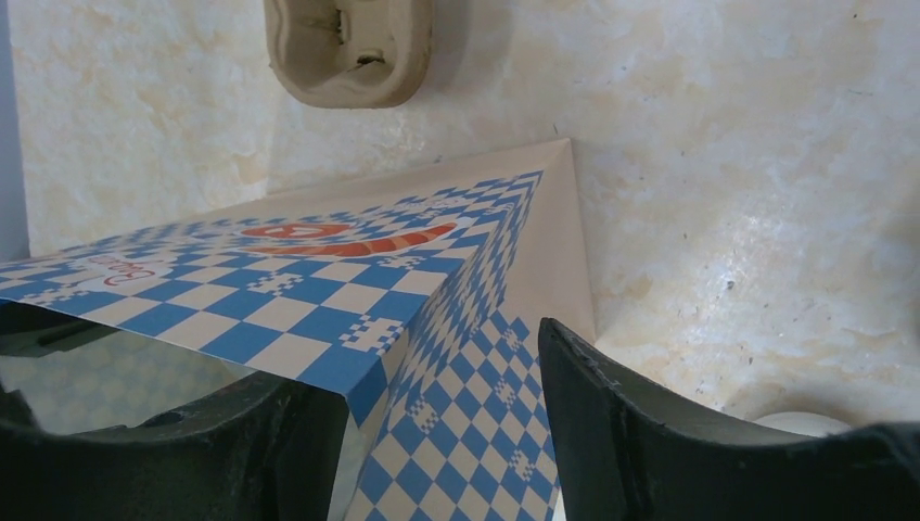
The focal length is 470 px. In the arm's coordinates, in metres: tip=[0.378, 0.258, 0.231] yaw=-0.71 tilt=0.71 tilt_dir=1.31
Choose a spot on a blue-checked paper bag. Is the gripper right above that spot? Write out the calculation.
Blue-checked paper bag: pixel (372, 288)
Spot straight below the gripper: (534, 246)
Gap right in the picture ≈ -0.008 m
Gap up in the picture ≈ 0.021 m, after correcting for the viewing angle (in raw pixels, the point is below the landing spot)
Picture right, in the arm's axes = (cos(yaw), sin(yaw)) = (cos(-0.71), sin(-0.71)) = (0.758, -0.652)
Picture up, in the arm's axes = (-sin(yaw), cos(yaw)) = (0.652, 0.758)
Move = gap right × picture right + gap up × picture up = -0.008 × (0.758, -0.652) + 0.021 × (0.652, 0.758) = (0.008, 0.021) m
New position = tip + move = (0.378, 0.258) + (0.008, 0.021) = (0.386, 0.279) m
Length of the move = √(0.008² + 0.021²) = 0.022 m
Lined up (within 0.02 m)? 0.022 ≥ 0.02, so no
